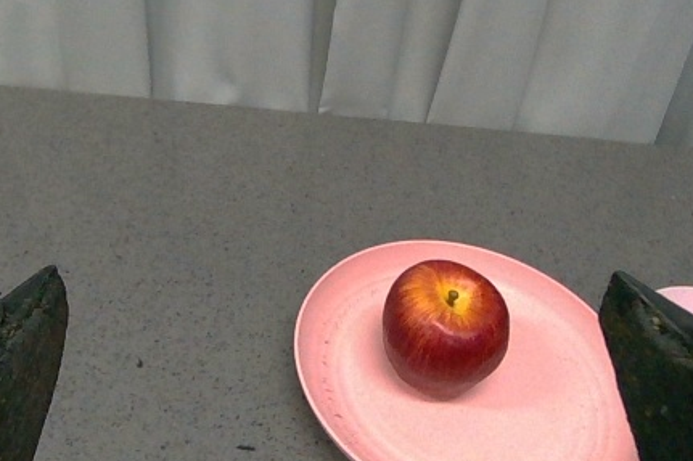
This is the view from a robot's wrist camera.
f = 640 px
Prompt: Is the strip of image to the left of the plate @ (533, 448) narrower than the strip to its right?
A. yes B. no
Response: B

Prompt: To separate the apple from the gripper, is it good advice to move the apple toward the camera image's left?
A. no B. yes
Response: A

